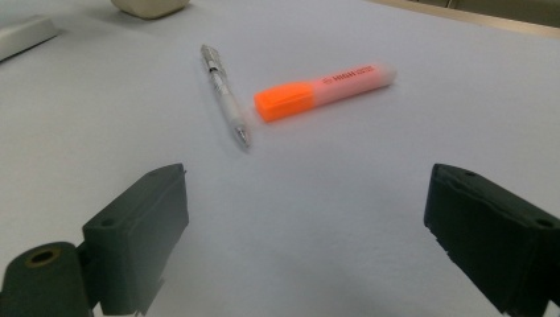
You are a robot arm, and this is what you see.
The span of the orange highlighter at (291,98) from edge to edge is 2.1 centimetres.
